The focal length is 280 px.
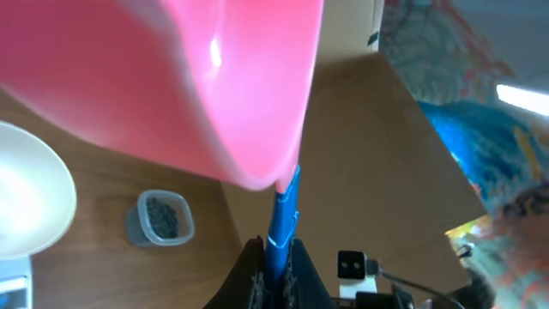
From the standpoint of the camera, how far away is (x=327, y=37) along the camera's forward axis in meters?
0.82

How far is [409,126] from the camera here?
0.92 m

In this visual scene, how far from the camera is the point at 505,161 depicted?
200.2 cm

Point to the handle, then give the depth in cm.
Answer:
(283, 218), 6.0 cm

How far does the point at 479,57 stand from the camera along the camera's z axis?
212.3cm

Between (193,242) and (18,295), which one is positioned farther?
(193,242)

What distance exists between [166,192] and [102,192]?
0.13m

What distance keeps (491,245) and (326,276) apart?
5.890 ft

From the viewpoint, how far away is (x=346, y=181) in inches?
37.10

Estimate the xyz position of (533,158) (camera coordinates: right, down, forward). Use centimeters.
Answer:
(183.1, 2.1, 195.2)

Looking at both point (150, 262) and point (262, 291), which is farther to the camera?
point (150, 262)

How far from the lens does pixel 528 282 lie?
1899 mm

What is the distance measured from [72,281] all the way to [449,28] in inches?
109.88

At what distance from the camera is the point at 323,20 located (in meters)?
0.75

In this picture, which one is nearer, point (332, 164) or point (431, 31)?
point (332, 164)

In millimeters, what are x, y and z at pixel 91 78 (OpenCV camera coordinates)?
(-30, -12, 45)

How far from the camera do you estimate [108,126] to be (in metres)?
0.05

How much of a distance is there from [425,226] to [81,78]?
959 millimetres
